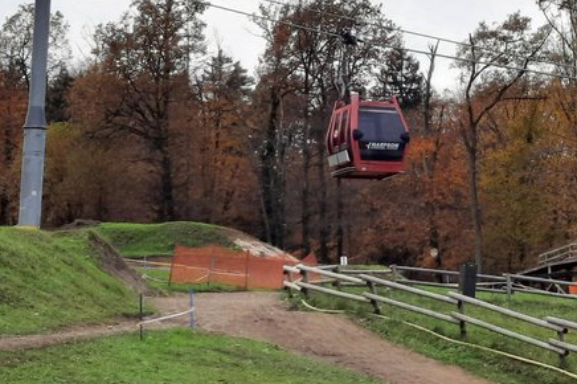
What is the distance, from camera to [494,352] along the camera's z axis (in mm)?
20845

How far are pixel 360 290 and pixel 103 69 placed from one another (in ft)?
129

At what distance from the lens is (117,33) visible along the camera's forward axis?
2504 inches

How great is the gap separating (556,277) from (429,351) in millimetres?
28694

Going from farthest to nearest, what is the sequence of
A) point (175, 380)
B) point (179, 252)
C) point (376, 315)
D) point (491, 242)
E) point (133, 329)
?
point (491, 242) > point (179, 252) > point (376, 315) > point (133, 329) > point (175, 380)

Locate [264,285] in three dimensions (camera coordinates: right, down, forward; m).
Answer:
(-0.90, 3.47, 35.64)

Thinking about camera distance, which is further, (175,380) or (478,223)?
(478,223)

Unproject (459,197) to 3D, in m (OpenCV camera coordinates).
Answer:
(10.75, 0.38, 59.24)

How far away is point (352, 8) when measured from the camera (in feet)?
205

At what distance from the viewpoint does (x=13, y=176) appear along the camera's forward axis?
214ft

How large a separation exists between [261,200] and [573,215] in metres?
21.5

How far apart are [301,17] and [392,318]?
39.3 metres

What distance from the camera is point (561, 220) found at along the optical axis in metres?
55.6

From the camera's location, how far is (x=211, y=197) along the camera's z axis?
67.4 m

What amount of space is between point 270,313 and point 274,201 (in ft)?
127

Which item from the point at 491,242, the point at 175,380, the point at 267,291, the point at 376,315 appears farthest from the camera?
the point at 491,242

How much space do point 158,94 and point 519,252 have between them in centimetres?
2522

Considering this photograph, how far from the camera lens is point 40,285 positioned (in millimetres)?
21906

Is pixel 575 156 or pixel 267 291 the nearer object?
pixel 267 291

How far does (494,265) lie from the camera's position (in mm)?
58664

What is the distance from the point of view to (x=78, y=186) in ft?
205

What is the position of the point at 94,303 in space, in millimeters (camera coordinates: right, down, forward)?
(-4534, 2620, 22743)

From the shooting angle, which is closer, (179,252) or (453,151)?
(179,252)
